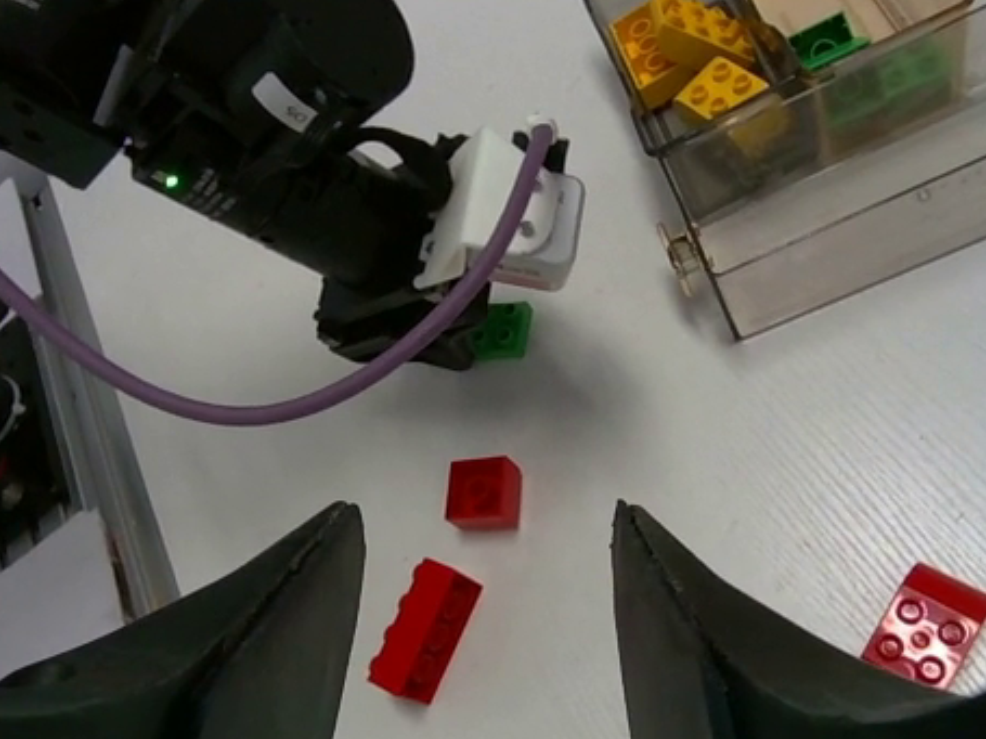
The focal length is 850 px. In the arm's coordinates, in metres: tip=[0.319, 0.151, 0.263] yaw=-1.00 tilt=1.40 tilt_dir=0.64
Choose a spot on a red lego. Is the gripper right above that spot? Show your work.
Red lego: at (432, 614)
Going straight down, the gripper lands at: (733, 734)
Gap right in the picture ≈ -0.130 m
Gap up in the picture ≈ 0.057 m
Picture right, in the arm's axes = (cos(yaw), sin(yaw)) = (cos(-1.00), sin(-1.00)) = (0.540, -0.841)
Picture up, in the arm's axes = (-sin(yaw), cos(yaw)) = (0.841, 0.540)
Move = gap right · picture right + gap up · picture up = -0.130 · (0.540, -0.841) + 0.057 · (0.841, 0.540) = (-0.022, 0.140) m
Goal = tip + move = (0.319, 0.151) + (-0.022, 0.140) = (0.297, 0.291) m
Distance to move = √((-0.022)² + 0.140²) = 0.142 m
Lined up (within 0.02 m)? 0.142 ≥ 0.02, so no
